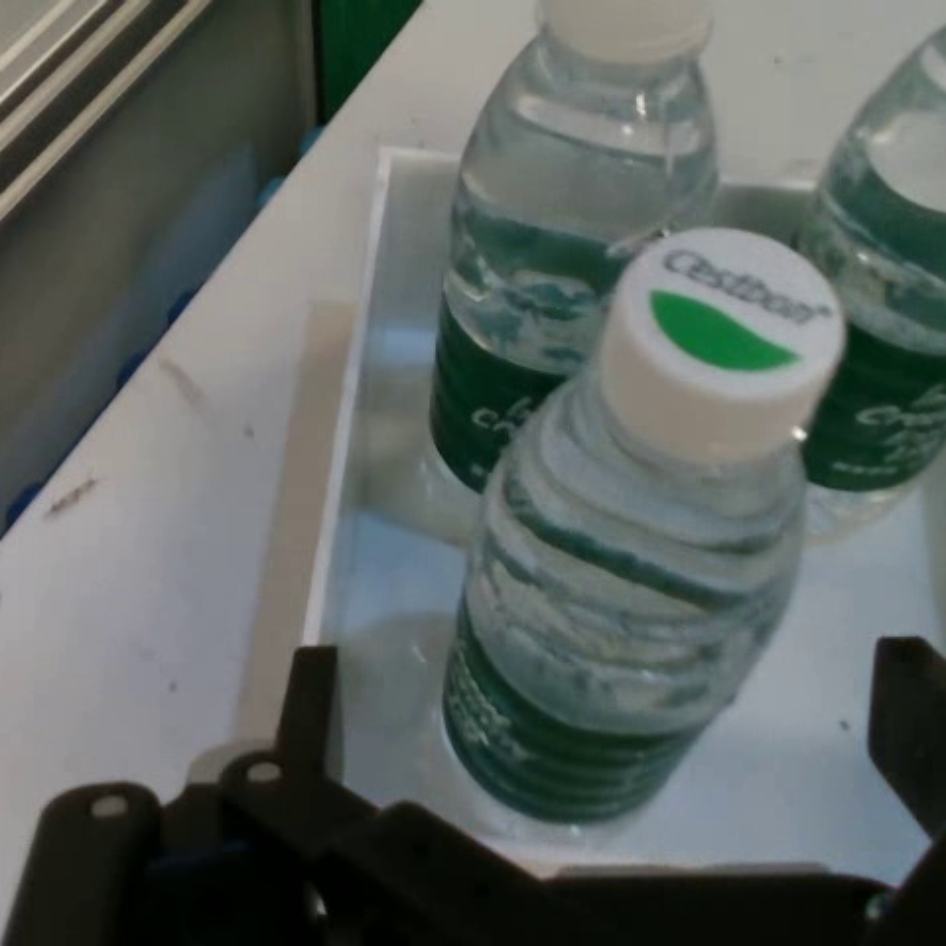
The bottle at x=637, y=556 measures 56mm across.
